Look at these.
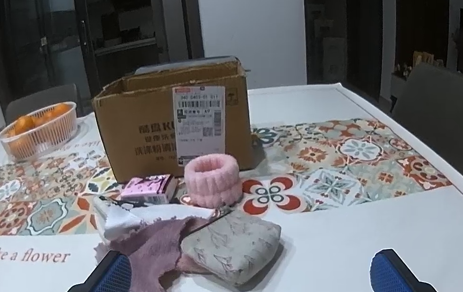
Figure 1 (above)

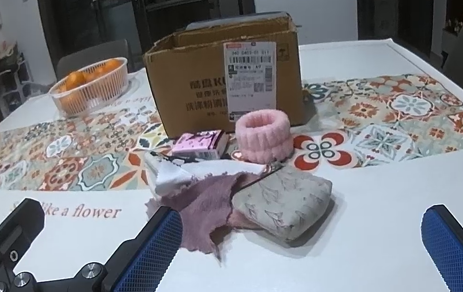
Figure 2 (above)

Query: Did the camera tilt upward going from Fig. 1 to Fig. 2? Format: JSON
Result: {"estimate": "no"}
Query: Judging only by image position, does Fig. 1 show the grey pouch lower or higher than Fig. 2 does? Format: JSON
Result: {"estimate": "lower"}
